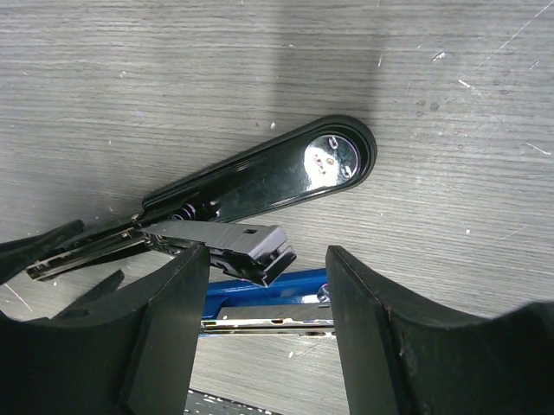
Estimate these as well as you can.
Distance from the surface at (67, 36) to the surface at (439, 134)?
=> around 21.3 cm
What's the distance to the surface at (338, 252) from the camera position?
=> around 13.2 cm
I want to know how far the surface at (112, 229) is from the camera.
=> around 22.8 cm
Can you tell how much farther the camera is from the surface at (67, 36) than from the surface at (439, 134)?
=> around 2.5 cm
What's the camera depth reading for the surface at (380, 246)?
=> around 21.1 cm
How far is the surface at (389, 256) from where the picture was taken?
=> around 21.2 cm
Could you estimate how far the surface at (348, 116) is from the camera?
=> around 17.6 cm
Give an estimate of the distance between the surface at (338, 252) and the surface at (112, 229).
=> around 16.5 cm
